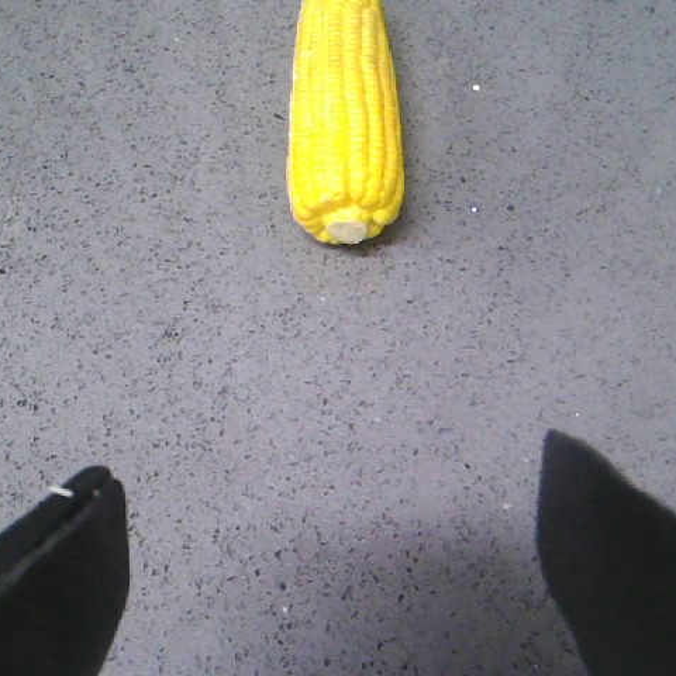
The remaining forward travel before the fingers are even with the corn seen at (x=345, y=154) is 20 cm.
Aligning the claw with the corn seen at (x=345, y=154) in the gripper frame takes 0 cm to the right and 3 cm up.
